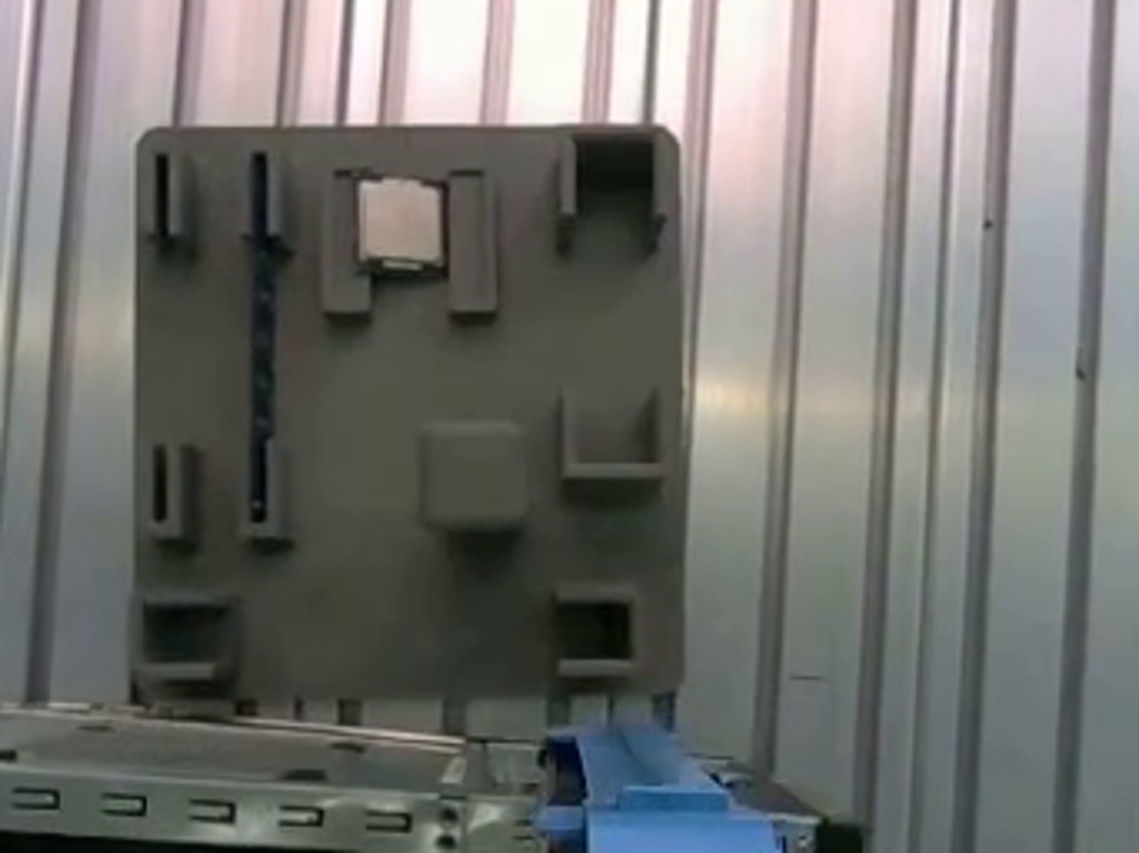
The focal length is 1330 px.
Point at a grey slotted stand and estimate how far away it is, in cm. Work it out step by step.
Position in the image: (414, 334)
Edge pixels: (409, 128), (409, 694)
Size in the image = 694 - 128 = 566 px
Real size ≈ 21.6 cm
Depth = focal length × real size / size in the image = 1330 × 21.6 / 566 = 50.8 cm
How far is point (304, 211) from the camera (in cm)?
50.0
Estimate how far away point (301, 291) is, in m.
0.499
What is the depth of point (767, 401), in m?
0.515
